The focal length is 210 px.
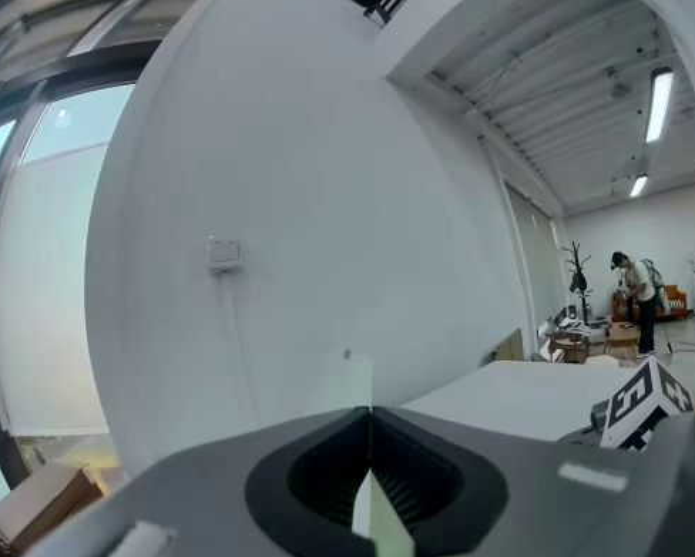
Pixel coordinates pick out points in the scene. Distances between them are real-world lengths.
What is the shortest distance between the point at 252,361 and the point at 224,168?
1.798 feet

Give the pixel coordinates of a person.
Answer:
(643, 285)

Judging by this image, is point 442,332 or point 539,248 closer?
point 442,332

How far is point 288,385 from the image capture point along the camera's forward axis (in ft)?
1.718

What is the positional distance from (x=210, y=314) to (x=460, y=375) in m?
0.979

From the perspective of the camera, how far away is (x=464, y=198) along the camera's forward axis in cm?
115.2

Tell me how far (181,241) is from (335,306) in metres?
0.455

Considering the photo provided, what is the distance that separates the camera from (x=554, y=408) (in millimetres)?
307

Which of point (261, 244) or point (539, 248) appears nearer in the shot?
point (261, 244)

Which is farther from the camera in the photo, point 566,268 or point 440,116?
point 566,268

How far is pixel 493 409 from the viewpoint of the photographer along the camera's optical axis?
1.324 feet

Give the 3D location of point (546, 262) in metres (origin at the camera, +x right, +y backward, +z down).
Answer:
(2.967, -2.473, -0.318)

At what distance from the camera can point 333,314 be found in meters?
0.627

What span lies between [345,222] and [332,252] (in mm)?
121

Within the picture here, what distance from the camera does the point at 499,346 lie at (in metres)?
0.951

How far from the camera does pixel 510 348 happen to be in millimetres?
1029

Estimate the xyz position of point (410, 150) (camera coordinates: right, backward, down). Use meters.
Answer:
(0.307, -0.991, -0.660)

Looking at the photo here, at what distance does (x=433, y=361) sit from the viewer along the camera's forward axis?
30.06 inches
